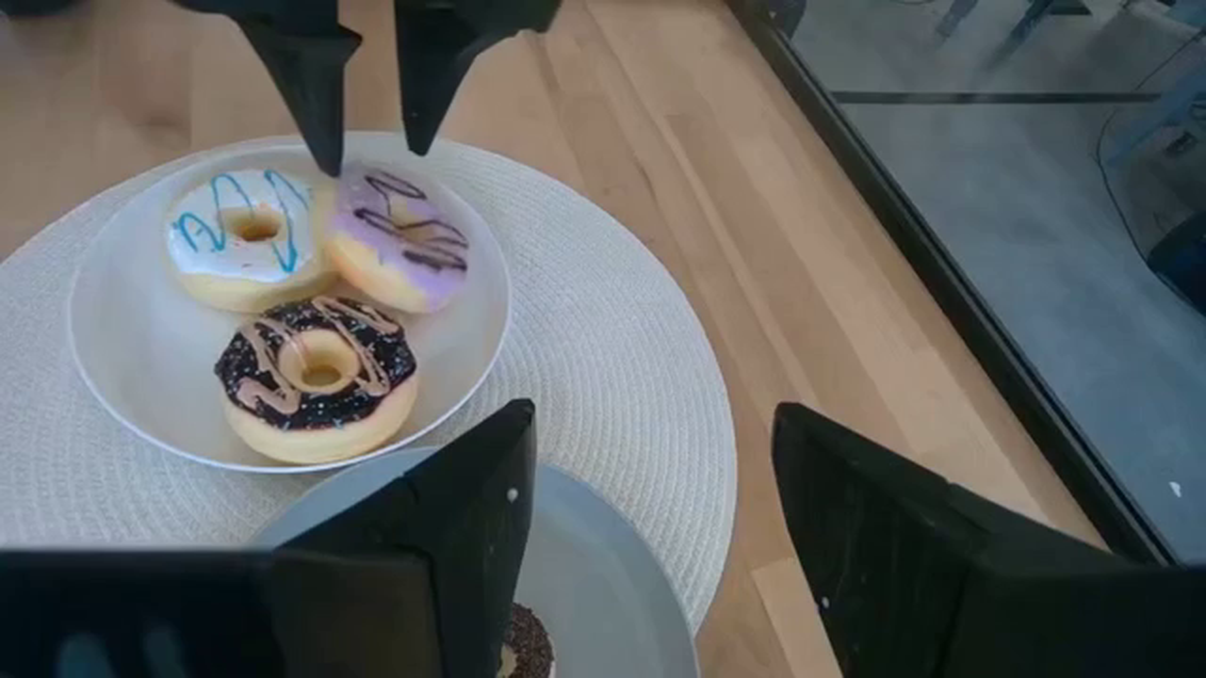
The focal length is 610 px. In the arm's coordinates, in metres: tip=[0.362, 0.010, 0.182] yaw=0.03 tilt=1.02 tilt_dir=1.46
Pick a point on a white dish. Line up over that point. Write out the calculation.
White dish: at (114, 385)
Going straight down, the gripper lands at: (529, 634)
Error right in the picture ≈ -0.185 m
Error up in the picture ≈ 0.085 m
Picture right, in the arm's axes = (cos(yaw), sin(yaw)) = (cos(0.03), sin(0.03)) = (1.000, 0.030)
Picture up, in the arm's axes = (-sin(yaw), cos(yaw)) = (-0.030, 1.000)
Move = error right * picture right + error up * picture up = -0.185 * (1.000, 0.030) + 0.085 * (-0.030, 1.000) = (-0.188, 0.079) m
Target = tip + move = (0.362, 0.010) + (-0.188, 0.079) = (0.174, 0.089) m
Distance to move = sqrt((-0.188)^2 + 0.079^2) = 0.204 m
Lined up before moving (within 0.02 m)? 0.204 >= 0.02, so no
